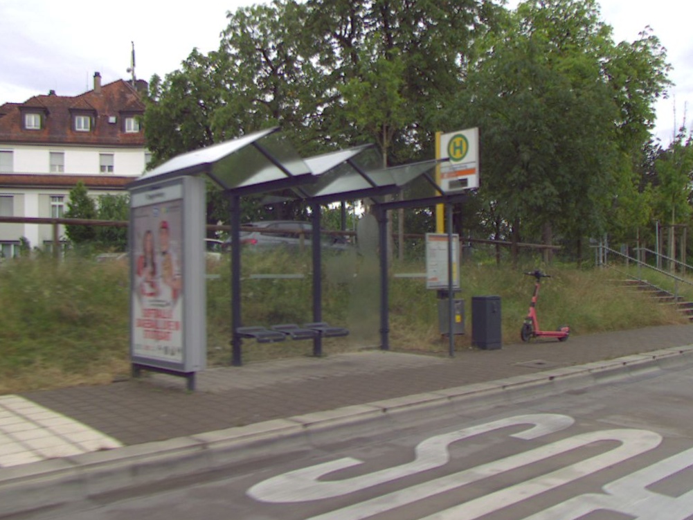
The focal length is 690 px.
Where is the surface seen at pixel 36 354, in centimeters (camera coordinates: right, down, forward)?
(-373, 110, 796)

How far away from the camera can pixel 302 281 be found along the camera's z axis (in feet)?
40.8

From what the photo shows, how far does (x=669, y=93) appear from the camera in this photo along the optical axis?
87.3ft

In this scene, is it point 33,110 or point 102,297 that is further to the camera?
point 33,110

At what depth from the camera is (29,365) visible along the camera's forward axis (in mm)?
7677

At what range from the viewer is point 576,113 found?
16.3 m

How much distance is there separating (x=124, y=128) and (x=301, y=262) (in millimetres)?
42505

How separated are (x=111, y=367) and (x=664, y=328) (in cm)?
1162

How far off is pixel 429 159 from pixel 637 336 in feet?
20.1

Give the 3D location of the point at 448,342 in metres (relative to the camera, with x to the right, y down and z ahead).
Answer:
(1.60, 1.27, 11.17)

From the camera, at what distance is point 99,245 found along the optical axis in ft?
36.0

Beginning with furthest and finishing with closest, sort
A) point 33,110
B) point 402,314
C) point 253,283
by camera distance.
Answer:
point 33,110
point 402,314
point 253,283

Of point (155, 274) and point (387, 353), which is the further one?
point (387, 353)

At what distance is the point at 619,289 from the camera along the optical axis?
17.5 metres

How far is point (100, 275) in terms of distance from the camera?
1005 centimetres

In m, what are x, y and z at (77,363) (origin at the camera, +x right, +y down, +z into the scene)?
(-3.28, 1.22, 8.10)

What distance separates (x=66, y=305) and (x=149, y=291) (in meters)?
2.09

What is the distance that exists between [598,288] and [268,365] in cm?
1116

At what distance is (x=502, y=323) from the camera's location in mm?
12476

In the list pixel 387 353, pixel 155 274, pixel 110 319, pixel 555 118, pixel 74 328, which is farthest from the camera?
pixel 555 118

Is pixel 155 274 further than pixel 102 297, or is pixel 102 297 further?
pixel 102 297

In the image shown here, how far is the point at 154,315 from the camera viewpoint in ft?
25.1

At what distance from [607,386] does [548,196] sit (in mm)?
7664
